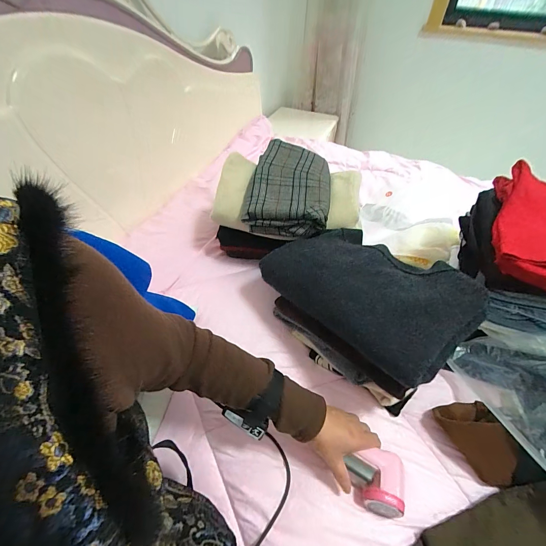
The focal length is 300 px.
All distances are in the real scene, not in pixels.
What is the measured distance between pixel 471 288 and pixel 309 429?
32.9cm

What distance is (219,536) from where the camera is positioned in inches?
13.43

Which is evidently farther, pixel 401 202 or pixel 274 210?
pixel 401 202

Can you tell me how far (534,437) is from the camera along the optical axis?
0.435m

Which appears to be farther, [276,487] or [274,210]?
[274,210]

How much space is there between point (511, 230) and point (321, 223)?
1.069ft

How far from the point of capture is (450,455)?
49.2cm

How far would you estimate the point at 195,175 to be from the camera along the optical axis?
1.050 meters

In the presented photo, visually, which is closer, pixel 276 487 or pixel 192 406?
pixel 276 487

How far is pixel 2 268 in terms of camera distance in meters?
0.124

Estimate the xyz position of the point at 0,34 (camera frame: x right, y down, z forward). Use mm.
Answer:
(-512, -449, 563)

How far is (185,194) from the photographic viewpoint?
0.989 m

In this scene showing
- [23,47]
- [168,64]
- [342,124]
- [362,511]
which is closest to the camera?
[362,511]

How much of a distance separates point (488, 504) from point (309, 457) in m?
0.262

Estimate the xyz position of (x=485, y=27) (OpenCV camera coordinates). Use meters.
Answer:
(1.292, -1.493, 1.820)

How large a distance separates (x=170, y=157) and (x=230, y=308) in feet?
2.314

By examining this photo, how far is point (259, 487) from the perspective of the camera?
0.450 meters

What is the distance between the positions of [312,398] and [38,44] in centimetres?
86.4

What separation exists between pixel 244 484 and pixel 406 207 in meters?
0.903

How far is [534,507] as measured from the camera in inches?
16.50

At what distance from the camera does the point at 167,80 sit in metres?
0.935

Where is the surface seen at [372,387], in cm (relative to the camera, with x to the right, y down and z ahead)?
(17.7, 20.3, 53.0)

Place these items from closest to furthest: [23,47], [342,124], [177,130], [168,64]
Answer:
[23,47] < [168,64] < [177,130] < [342,124]
